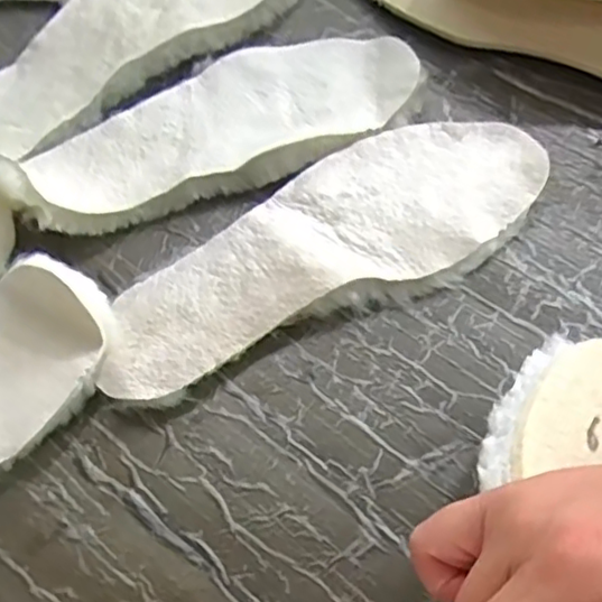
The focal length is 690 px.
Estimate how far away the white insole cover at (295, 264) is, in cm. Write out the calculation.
Endpoints: (106, 357), (550, 162)
Physical span ~ 26.7 cm
Span in the image = sqrt((550 - 106)**2 + (357 - 162)**2) = 485 px
Distance from the camera = focal length * physical span / span in the image = 690 * 26.7 / 485 = 38.0 cm
